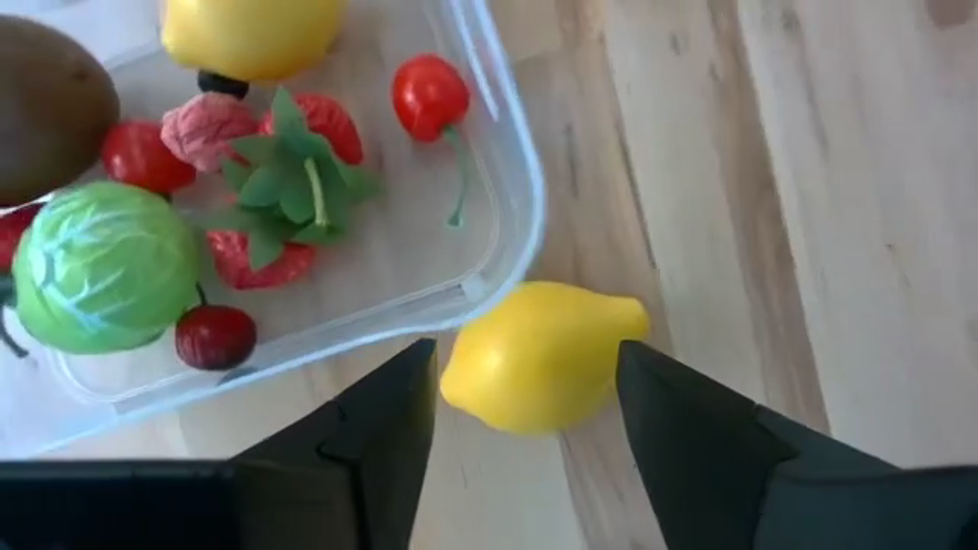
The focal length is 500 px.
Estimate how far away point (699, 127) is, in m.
0.154
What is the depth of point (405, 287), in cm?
16.3
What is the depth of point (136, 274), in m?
0.138
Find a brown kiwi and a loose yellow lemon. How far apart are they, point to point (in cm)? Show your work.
Brown kiwi: at (46, 92), depth ≈ 14.1 cm
Loose yellow lemon: at (543, 355), depth ≈ 13.1 cm
Offset in the image plane ≈ 16.0 cm
Depth offset = 14.1 - 13.1 = 1.0 cm
Distance = √(offset in the image plane² + depth offset²) = √(16.0² + 1.0²) = 16.0 cm
